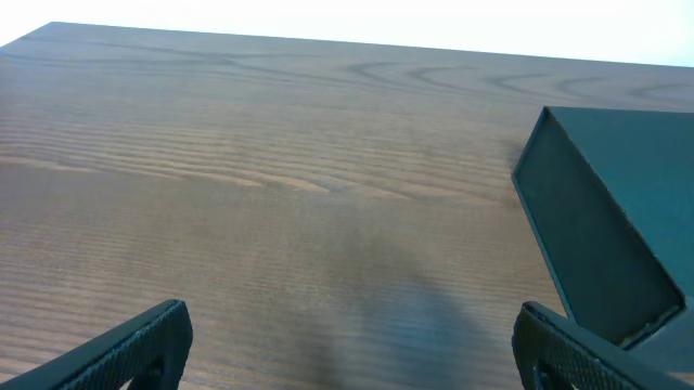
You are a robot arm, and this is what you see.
Say whether the point at (39, 228) is located less than 0.4 meters from the camera that shot this. Reply YES or NO.
YES.
Report the depth value at the point at (129, 108). Use m.
0.405
Estimate the distance from the camera to the point at (277, 365). Use m.
0.214
I need the actual distance from the point at (206, 49) to the point at (129, 108), not the on-screen one. Use m.
0.177
Which is the closer of the two, the point at (673, 281) or the point at (501, 286)?
point at (673, 281)
